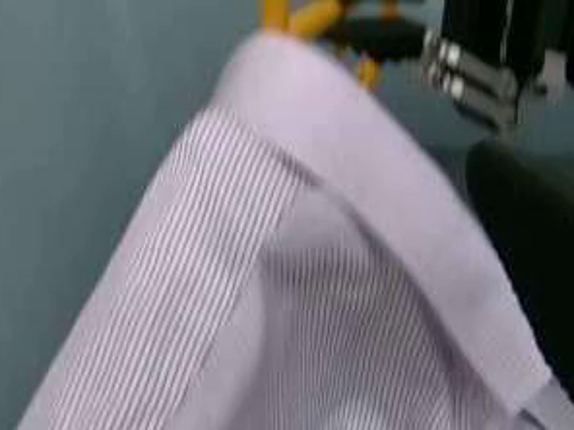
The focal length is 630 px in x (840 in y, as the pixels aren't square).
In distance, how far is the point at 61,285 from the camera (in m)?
0.723

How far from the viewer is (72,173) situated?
0.732 meters

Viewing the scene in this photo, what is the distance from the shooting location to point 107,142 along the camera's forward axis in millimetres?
789

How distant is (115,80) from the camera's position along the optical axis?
0.799 metres

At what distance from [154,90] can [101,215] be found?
0.148 m

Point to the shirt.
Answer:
(287,351)

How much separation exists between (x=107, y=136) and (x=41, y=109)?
12.5cm

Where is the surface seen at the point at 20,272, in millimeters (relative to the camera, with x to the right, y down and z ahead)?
(-292, 49, 658)

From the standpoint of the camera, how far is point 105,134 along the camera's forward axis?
0.784 meters

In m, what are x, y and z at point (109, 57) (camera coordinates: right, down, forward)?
(-0.227, -0.152, 0.777)

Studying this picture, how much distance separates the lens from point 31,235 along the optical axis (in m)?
0.674

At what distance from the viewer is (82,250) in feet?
2.478

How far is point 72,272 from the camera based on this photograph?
29.18 inches
